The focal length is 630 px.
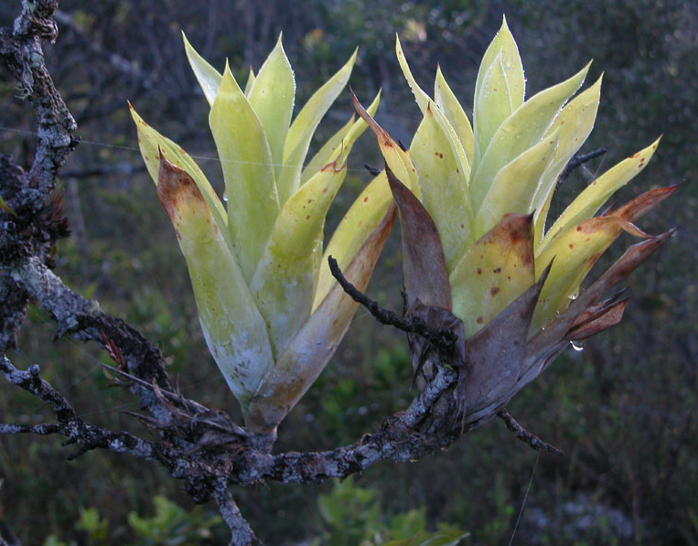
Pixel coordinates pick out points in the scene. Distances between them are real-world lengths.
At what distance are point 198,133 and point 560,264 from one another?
250cm

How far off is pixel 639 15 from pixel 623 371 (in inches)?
43.9

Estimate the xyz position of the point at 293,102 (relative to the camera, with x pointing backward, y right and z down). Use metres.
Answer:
(-0.56, -0.05, -0.15)

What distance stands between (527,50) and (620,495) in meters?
1.49

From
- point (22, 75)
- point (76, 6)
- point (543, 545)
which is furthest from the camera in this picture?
point (76, 6)

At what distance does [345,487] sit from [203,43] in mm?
2468

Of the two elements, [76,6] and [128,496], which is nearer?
[128,496]

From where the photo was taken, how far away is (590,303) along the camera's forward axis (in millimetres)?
470

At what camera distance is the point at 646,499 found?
6.13 feet

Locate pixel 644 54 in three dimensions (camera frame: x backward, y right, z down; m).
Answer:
(-1.92, 0.89, -0.66)

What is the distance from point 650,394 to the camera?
2023mm

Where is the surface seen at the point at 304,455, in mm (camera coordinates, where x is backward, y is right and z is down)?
(-518, -37, 151)

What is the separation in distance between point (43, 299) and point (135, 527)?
114 cm

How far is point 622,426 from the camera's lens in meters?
1.84

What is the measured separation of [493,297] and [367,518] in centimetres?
109

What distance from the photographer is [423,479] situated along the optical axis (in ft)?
6.97

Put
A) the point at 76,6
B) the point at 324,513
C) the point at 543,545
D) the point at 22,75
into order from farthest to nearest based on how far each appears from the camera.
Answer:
the point at 76,6 > the point at 543,545 > the point at 324,513 > the point at 22,75

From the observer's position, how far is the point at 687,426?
185cm

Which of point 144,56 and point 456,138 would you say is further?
point 144,56

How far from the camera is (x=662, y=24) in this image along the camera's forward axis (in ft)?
6.26

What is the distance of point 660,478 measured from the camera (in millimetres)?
1847

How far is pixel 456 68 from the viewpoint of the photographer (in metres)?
2.84

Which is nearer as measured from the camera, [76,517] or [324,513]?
[324,513]
